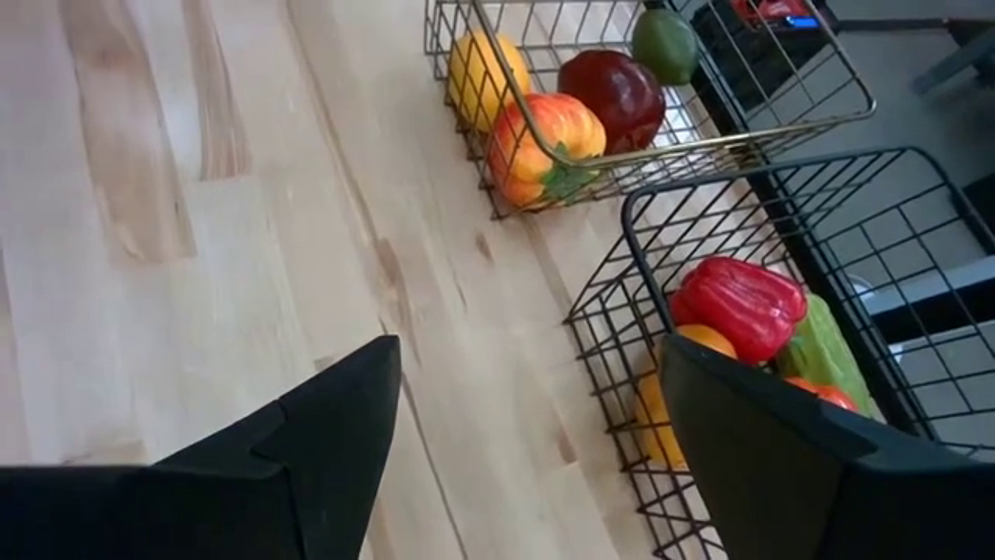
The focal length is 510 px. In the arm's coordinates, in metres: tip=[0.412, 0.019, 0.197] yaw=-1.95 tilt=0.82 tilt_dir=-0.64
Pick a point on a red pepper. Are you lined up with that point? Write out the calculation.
Red pepper: pixel (737, 297)
Where the gripper would land if lowered vertically: (420, 454)
Gap right in the image ≈ 0.195 m
Gap up in the image ≈ 0.098 m
Image right, in the arm's axes = (cos(yaw), sin(yaw)) = (cos(-1.95), sin(-1.95)) = (-0.370, -0.929)
Image up, in the arm's axes = (-sin(yaw), cos(yaw)) = (0.929, -0.370)
Move = gap right × image right + gap up × image up = 0.195 × (-0.370, -0.929) + 0.098 × (0.929, -0.370) = (0.019, -0.217) m
Goal = tip + move = (0.412, 0.019) + (0.019, -0.217) = (0.431, -0.198) m
Length of the move = √(0.019² + (-0.217)²) = 0.218 m
Lined up (within 0.02 m)? 0.218 ≥ 0.02, so no
